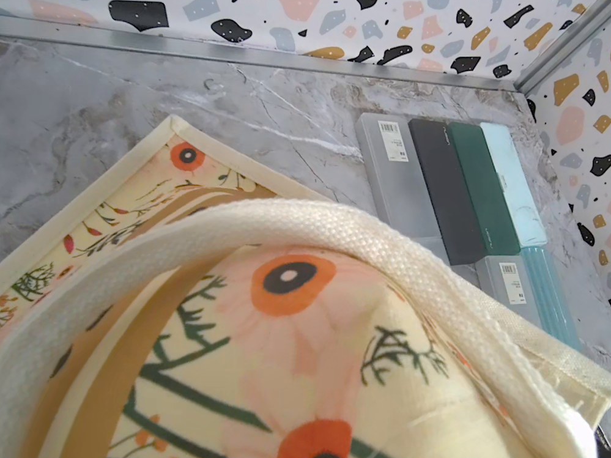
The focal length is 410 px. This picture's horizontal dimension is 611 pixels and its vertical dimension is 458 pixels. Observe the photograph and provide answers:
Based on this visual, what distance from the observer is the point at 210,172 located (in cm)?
42.0

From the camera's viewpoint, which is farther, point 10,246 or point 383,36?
point 383,36

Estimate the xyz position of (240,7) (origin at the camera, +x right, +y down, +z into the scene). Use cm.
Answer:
(-6.9, -23.3, 51.7)

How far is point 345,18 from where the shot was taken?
1.862ft

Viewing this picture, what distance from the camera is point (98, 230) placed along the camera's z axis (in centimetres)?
37.5

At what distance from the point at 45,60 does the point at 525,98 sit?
77.7 cm

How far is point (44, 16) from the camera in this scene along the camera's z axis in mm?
471

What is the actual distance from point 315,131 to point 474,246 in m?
0.248

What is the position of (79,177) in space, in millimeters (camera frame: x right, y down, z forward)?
(-197, -39, 402)

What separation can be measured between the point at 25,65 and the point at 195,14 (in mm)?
177

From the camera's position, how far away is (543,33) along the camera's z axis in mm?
700

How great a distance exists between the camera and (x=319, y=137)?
0.526 meters

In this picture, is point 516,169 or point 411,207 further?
point 516,169

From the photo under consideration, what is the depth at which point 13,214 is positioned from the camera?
0.370 meters

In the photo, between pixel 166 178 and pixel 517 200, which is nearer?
pixel 166 178

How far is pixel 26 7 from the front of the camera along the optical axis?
1.510 ft

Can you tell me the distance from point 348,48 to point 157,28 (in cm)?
24.8

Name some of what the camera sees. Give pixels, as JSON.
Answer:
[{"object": "printed cloth", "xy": [346, 343]}]
